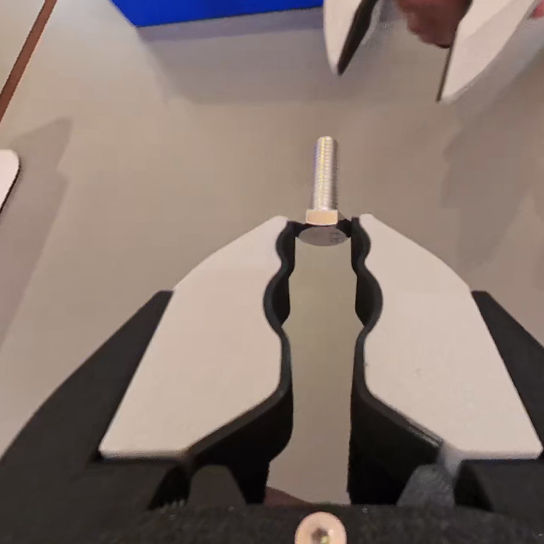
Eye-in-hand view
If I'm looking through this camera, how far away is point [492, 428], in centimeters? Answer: 6.3 cm
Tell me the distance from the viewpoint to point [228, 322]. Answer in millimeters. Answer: 88 mm
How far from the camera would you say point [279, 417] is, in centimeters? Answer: 7.3 cm
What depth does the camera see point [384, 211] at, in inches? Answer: 10.9 in
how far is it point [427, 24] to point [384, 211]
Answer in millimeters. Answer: 114 mm
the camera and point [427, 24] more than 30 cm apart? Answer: no
